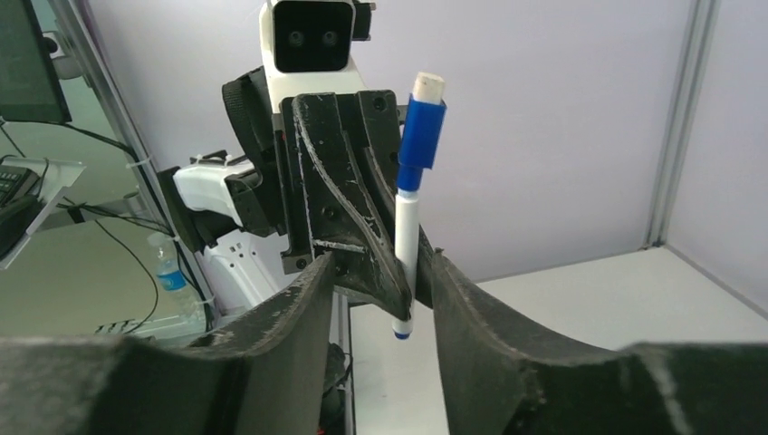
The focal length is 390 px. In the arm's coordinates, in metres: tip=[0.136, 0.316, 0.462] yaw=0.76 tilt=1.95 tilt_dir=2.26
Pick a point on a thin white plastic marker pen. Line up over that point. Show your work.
Thin white plastic marker pen: at (425, 115)
Spot straight below the gripper: (386, 280)
Error right in the image ~ 0.023 m
Error up in the image ~ 0.002 m
Image right, in the arm's axes = (cos(yaw), sin(yaw)) = (cos(0.76), sin(0.76)) = (0.725, 0.689)
Image up, in the arm's axes = (-sin(yaw), cos(yaw)) = (-0.689, 0.725)
Move = error right * image right + error up * image up = 0.023 * (0.725, 0.689) + 0.002 * (-0.689, 0.725) = (0.015, 0.017) m
Target = tip + move = (0.136, 0.316) + (0.015, 0.017) = (0.151, 0.333) m
Length of the move = sqrt(0.015**2 + 0.017**2) = 0.023 m
Lined up already (within 0.02 m)? 0.023 >= 0.02, so no
